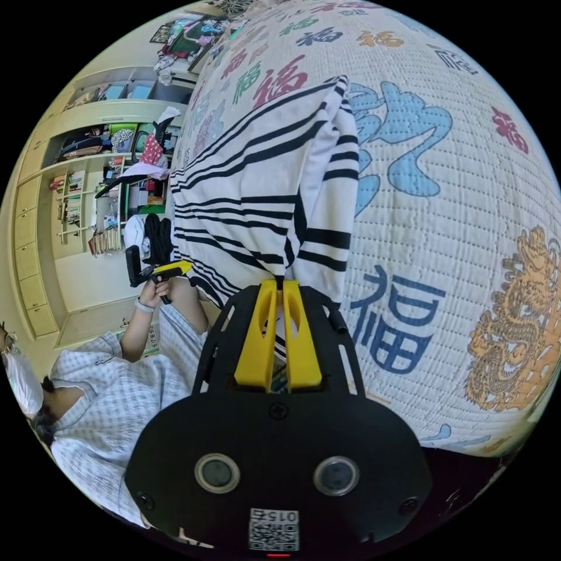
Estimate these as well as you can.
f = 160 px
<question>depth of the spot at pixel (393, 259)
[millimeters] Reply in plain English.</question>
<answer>From the viewpoint of this photo, the spot at pixel (393, 259) is 110 millimeters away.</answer>
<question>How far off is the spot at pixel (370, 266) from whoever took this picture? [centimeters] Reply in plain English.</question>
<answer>Along the camera's viewing axis, the spot at pixel (370, 266) is 12.5 centimeters out.</answer>
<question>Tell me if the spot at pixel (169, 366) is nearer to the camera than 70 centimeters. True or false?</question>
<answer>True.</answer>
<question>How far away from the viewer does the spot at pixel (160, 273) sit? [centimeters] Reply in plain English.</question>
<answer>The distance from the camera to the spot at pixel (160, 273) is 40.7 centimeters.</answer>
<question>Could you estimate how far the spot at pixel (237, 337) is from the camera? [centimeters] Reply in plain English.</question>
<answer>The spot at pixel (237, 337) has a depth from the camera of 7.6 centimeters.</answer>
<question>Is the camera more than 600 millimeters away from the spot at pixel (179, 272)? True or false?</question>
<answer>False.</answer>
